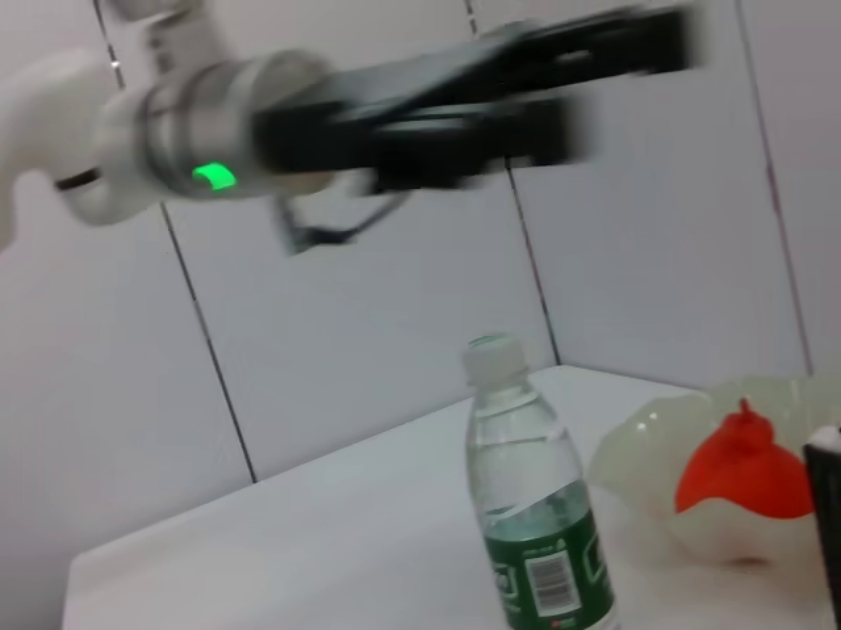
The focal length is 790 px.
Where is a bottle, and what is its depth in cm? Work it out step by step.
Pixel: (530, 495)
Edges: (473, 502), (581, 475)
Size in pixels = √((581 - 473)² + (502 - 475)²) = 111 px
Actual size ≈ 5.7 cm
Depth = focal length × actual size / size in pixels = 790 × 5.7 / 111 = 40.6 cm
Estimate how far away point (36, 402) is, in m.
0.813
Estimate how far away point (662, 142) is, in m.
0.721
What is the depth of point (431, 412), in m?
0.968
